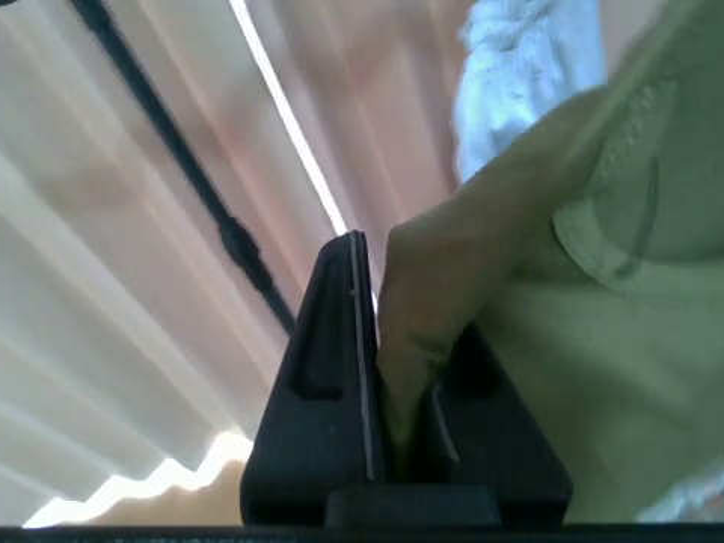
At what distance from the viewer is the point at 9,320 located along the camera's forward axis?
0.76 metres

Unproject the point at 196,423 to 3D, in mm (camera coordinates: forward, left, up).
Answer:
(1079, 372, -341)

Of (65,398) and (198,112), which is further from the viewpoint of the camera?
(65,398)

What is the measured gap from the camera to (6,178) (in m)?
0.62

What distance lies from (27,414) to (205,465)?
1.479 feet

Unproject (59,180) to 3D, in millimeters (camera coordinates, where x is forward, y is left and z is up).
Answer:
(644, 415, 126)

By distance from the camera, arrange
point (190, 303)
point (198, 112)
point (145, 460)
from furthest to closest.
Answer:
1. point (145, 460)
2. point (190, 303)
3. point (198, 112)

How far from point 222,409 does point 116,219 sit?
52.7cm

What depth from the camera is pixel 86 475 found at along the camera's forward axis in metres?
1.11

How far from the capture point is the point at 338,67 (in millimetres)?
640

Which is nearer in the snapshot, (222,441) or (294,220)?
(294,220)

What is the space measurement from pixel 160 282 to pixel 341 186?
1.131ft

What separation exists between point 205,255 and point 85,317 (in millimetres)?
244

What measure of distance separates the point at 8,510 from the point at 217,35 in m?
1.24

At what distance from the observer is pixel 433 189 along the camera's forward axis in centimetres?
80.8

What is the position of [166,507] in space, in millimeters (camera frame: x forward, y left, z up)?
(1204, 496, -600)

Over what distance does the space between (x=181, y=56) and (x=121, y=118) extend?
11.6 cm

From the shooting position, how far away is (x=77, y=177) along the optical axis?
650mm

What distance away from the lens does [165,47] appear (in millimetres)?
572

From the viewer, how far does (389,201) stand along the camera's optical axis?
0.81 meters

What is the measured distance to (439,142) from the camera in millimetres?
751

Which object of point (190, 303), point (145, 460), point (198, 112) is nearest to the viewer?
point (198, 112)

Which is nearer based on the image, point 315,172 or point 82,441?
point 315,172
